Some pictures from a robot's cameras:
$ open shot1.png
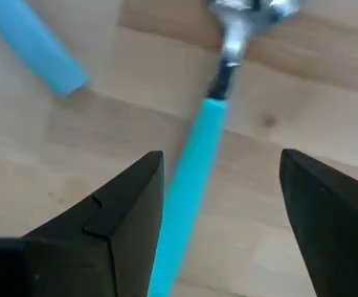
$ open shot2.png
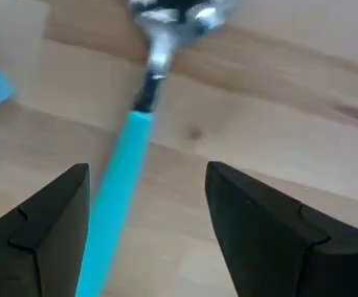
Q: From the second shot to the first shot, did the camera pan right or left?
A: Left
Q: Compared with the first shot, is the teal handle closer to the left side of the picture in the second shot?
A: Yes
